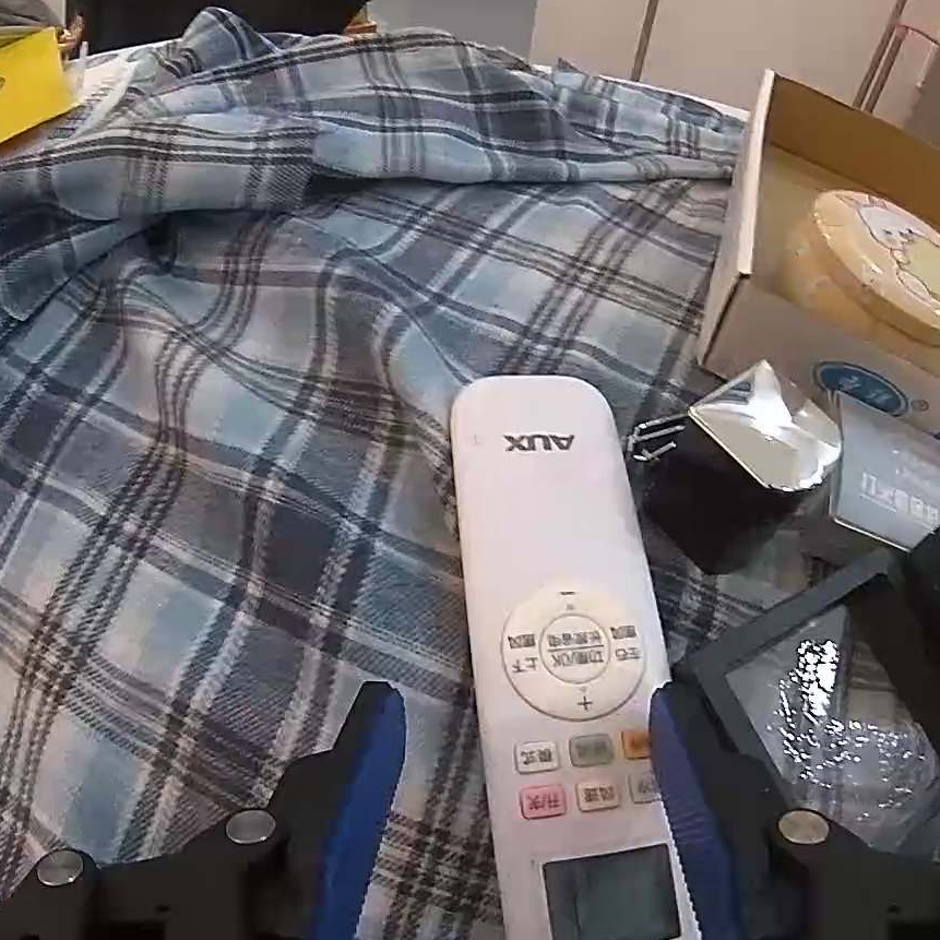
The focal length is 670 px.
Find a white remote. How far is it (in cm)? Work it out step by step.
Pixel: (557, 579)
Endpoints: (479, 708), (666, 678)
Size in the image = sqrt((666 - 479)^2 + (708 - 678)^2) = 189 px
Actual size: about 3.8 cm
Depth = focal length * actual size / size in the image = 670 * 3.8 / 189 = 13.5 cm
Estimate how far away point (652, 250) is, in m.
0.23
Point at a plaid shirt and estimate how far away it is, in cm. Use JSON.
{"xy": [71, 534], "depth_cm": 14.4}
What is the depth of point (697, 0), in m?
1.13
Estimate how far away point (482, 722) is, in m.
0.12
